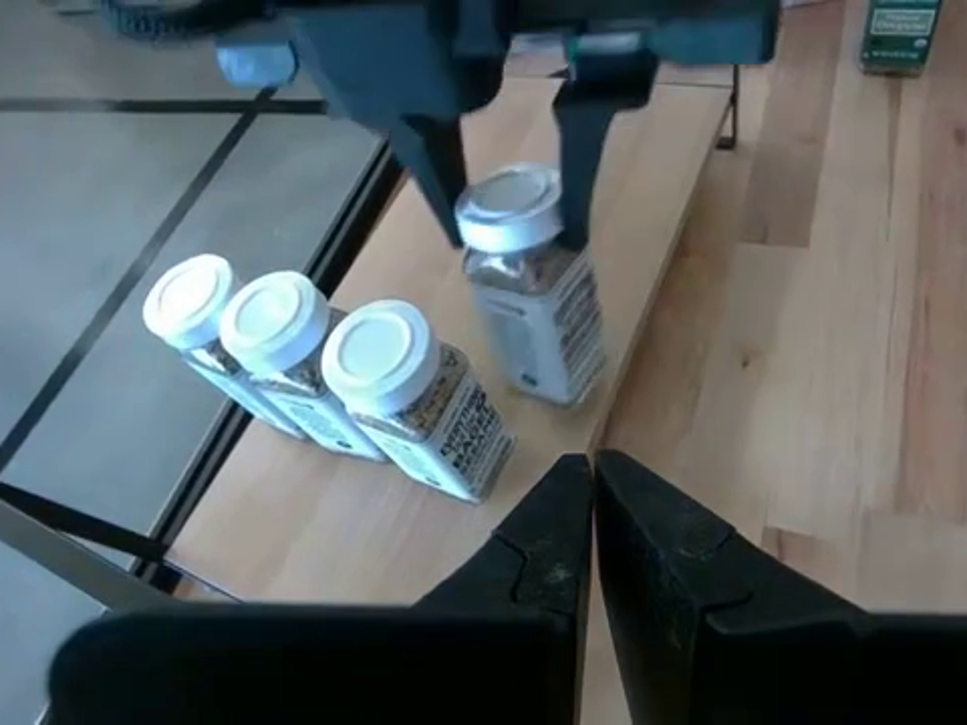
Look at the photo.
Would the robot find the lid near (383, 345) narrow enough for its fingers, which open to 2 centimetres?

no

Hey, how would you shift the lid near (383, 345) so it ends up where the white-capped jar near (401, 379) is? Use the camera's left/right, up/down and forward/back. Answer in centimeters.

right 0.9 centimetres / down 1.3 centimetres / back 0.9 centimetres

